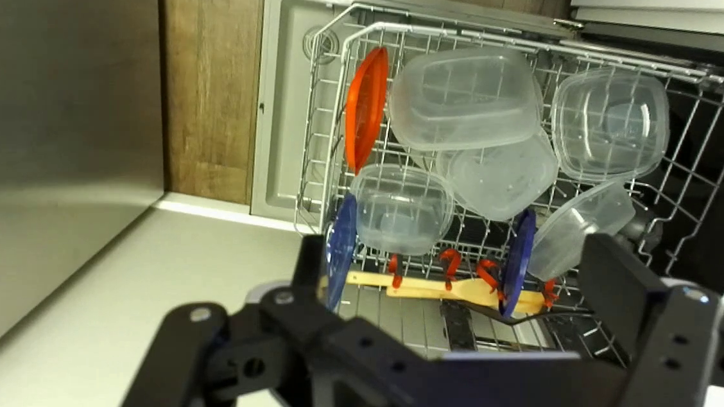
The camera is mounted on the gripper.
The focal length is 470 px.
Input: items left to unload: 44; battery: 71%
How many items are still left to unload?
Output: There are 44 items left to unload.
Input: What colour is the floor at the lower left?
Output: Off-white
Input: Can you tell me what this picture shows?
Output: A gripper reaches over a pulled-out dishwasher rack holding clear plastic containers, coloured lids and wooden utensils.
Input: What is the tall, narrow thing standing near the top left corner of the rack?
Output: It looks like an orange plastic lid standing on its edge.
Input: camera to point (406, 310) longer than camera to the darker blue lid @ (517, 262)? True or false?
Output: True
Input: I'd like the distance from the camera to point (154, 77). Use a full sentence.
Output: Seen from the camera, point (154, 77) lies at a depth of 118.8 centimeters.
